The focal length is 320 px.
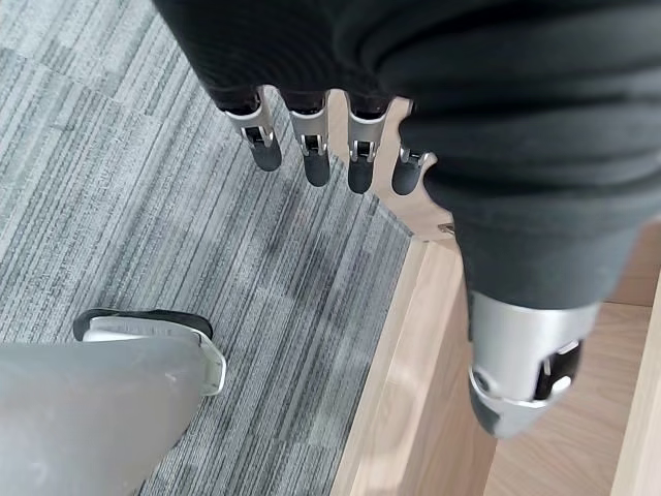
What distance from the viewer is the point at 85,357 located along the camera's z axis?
0.167 metres

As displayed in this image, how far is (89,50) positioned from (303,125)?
540mm

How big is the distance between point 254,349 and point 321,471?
0.939ft

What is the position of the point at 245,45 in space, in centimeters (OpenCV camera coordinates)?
(-2.0, -4.8, 7.0)

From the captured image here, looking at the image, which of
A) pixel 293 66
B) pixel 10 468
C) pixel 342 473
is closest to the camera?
pixel 293 66

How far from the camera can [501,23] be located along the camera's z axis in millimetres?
42

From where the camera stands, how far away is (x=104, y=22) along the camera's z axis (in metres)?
0.470

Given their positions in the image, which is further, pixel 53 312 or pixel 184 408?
pixel 53 312

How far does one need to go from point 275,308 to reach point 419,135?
55.0 centimetres

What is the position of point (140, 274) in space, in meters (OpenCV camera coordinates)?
(-0.305, 0.012, 0.500)

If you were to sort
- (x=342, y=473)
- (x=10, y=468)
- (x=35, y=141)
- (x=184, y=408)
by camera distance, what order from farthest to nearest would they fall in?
(x=342, y=473)
(x=35, y=141)
(x=184, y=408)
(x=10, y=468)

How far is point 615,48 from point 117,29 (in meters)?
0.654

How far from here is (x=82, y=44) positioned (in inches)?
18.13

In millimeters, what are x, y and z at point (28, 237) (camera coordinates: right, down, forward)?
(-430, -41, 446)

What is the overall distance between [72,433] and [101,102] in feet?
1.685

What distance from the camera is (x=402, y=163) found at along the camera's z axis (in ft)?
0.522

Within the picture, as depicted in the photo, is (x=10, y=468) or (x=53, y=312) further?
(x=53, y=312)

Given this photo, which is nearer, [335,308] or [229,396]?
[229,396]

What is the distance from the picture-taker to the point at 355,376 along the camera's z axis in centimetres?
65.9

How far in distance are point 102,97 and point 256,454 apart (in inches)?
24.69

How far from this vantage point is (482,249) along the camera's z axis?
0.061 meters

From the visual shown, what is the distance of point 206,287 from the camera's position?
537 mm

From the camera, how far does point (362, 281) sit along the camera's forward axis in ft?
2.157
